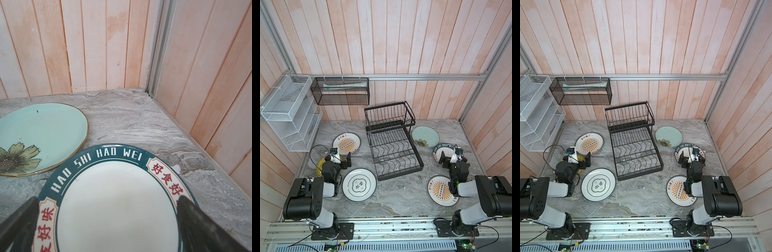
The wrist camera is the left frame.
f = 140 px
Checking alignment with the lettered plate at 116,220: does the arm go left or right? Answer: Right
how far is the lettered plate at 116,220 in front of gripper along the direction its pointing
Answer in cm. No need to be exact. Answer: 5 centimeters
